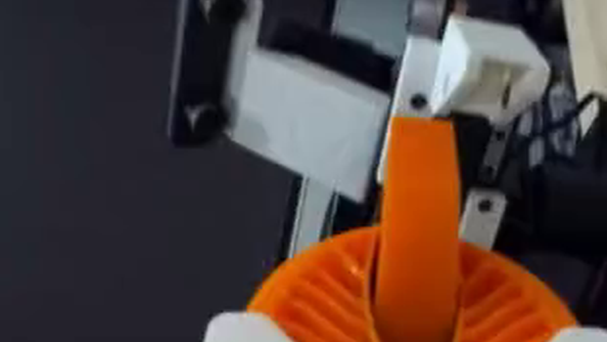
Prompt: Pick the nearer of pixel (149, 128) and the orange strip near (421, 219).
1) pixel (149, 128)
2) the orange strip near (421, 219)
Response: 2

Prompt: How far back from the lens is pixel (83, 157)?
1) 4.46 m
2) 2.58 m
3) 1.49 m
Response: 2

Prompt: How do pixel (20, 301) and pixel (257, 341) compare, which is closer to the camera?
1) pixel (20, 301)
2) pixel (257, 341)
Response: 2

Prompt: How much distance separates the camera from pixel (425, 90)?
1) 0.69 m
2) 3.03 m
3) 0.33 m
4) 1.44 m
Response: 3

Prompt: How far is pixel (275, 116) to the orange strip near (421, 219)?
1) 0.48 m
2) 0.23 m
3) 0.98 m
Response: 2

